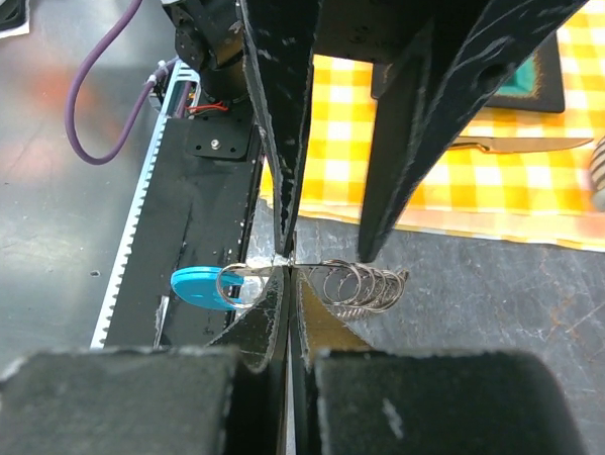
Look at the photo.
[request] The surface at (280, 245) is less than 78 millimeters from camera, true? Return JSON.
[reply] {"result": false}
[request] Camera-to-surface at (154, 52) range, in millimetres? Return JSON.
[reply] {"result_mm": 508}
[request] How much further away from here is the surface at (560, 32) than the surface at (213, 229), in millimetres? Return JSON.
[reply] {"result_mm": 67}
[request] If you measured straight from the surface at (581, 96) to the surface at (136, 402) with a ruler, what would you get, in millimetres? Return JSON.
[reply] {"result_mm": 550}
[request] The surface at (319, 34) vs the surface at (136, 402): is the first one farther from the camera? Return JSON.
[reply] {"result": true}
